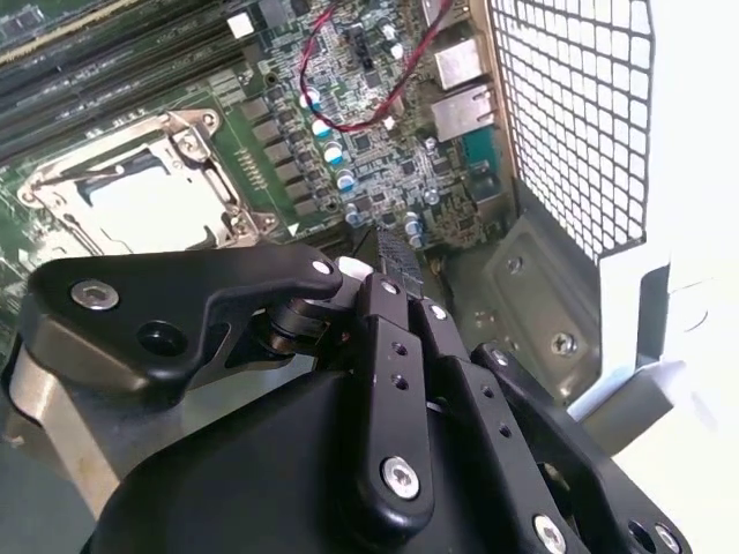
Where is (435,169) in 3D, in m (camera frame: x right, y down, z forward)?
(0.033, -0.053, 0.225)

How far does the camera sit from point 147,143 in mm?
199

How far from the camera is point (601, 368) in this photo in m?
0.125

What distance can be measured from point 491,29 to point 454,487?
150 mm

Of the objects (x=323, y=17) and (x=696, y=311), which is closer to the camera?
(x=696, y=311)

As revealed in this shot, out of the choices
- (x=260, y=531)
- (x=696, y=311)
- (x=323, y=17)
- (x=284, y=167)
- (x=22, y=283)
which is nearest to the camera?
(x=260, y=531)

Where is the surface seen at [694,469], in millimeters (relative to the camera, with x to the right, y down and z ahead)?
(96, 57, 133)

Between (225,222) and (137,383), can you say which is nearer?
(137,383)

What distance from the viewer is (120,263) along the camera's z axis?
3.11 inches

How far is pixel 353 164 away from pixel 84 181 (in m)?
0.122

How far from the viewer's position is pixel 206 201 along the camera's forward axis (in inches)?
8.48

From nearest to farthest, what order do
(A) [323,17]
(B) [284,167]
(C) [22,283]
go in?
(A) [323,17] → (B) [284,167] → (C) [22,283]

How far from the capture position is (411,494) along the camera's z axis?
6.2 centimetres

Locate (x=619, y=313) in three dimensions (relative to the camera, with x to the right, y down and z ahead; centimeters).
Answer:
(6.0, 0.9, 10.9)

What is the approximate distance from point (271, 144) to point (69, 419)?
0.160 metres

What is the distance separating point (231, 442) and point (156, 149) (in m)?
0.173

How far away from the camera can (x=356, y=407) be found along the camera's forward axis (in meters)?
0.076

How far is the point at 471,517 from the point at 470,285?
17.4cm

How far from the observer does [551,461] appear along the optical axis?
0.096 m

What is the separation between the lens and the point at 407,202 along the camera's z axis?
0.236m

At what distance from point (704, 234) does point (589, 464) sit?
0.180 feet

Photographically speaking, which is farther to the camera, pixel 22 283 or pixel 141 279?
pixel 22 283

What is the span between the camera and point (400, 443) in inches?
2.72
